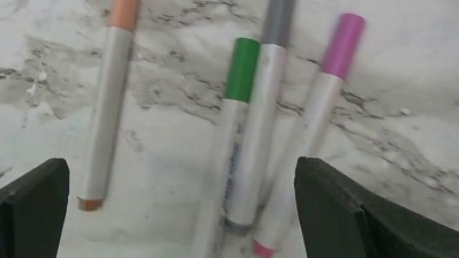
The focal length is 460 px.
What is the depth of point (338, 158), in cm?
21.9
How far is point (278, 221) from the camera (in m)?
0.212
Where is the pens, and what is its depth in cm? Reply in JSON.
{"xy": [108, 101], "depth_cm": 22.9}
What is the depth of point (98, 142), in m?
0.230
